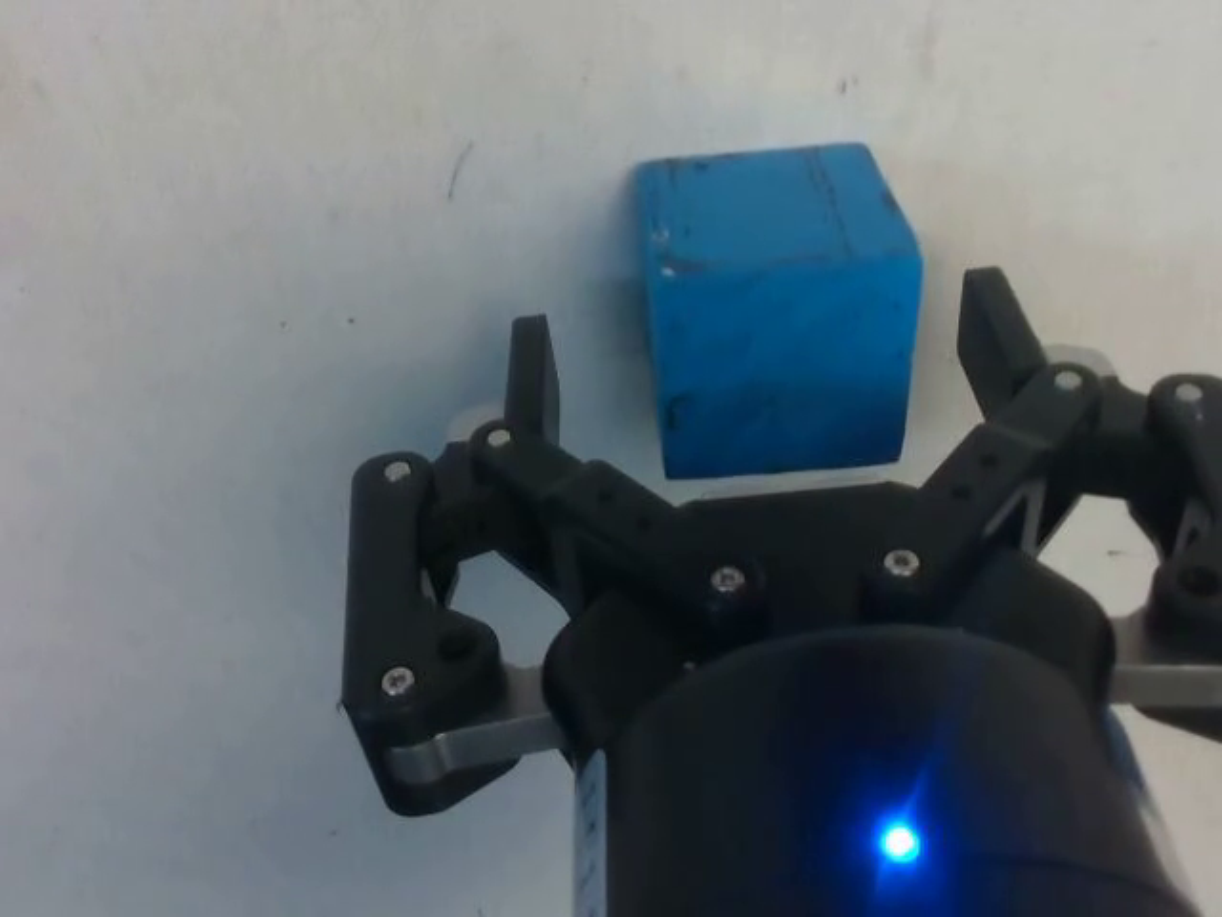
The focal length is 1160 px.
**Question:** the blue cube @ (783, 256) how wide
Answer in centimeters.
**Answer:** That'd be about 4.9 cm.

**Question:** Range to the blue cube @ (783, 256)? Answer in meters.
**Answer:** About 0.208 m.

